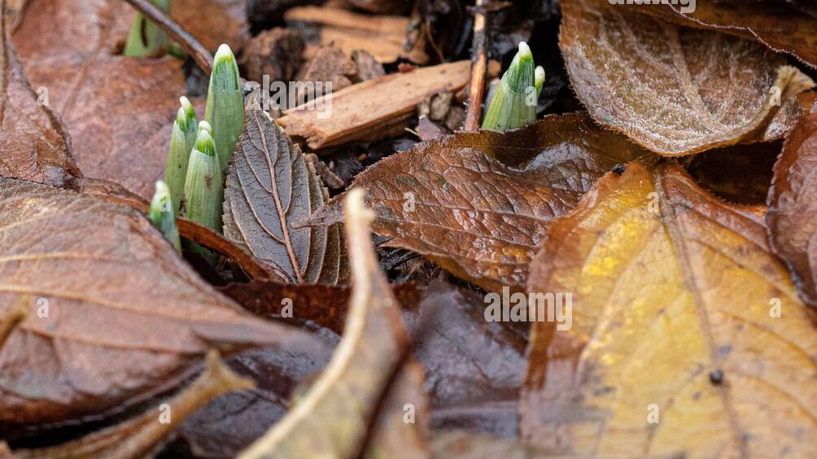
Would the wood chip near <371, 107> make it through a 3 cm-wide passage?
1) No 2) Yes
2)
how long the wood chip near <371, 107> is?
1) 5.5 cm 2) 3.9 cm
2)
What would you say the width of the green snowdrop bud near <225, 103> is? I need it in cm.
0.7 cm
